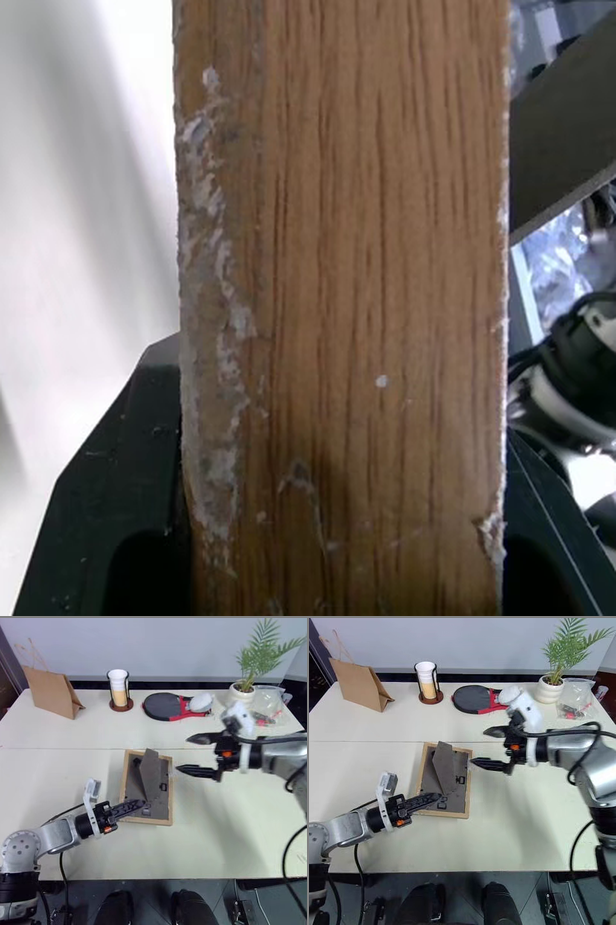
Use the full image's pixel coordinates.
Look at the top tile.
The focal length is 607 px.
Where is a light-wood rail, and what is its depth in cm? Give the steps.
Pixel: (349, 319)
Opposite edges: (180, 301), (505, 301)
Size in the image = 505 - 180 = 325 px
True size ≈ 3.1 cm
Depth = focal length × true size / size in the image = 607 × 3.1 / 325 = 5.8 cm
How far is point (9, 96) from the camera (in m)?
0.181
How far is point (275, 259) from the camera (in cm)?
5.8
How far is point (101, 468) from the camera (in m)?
0.066
